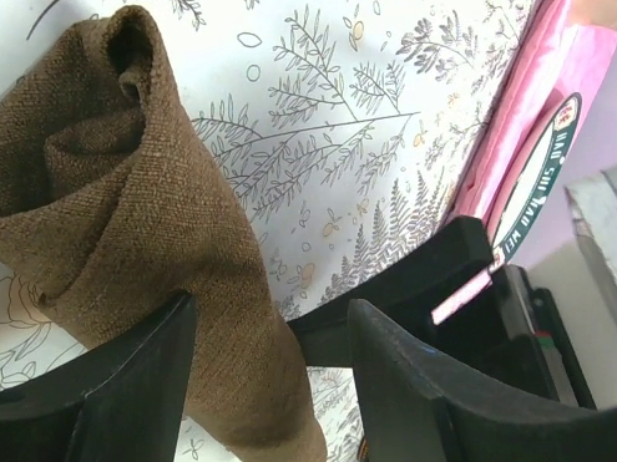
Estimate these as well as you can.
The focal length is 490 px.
(1) Depth to pixel (40, 360), please.
(a) 7.6 cm
(b) 49.9 cm
(c) 14.3 cm
(d) 26.7 cm
Solution: (c) 14.3 cm
(2) Depth to pixel (244, 219), please.
(a) 7.5 cm
(b) 14.7 cm
Solution: (b) 14.7 cm
(3) Depth to pixel (377, 188), please.
(a) 14.8 cm
(b) 28.3 cm
Solution: (b) 28.3 cm
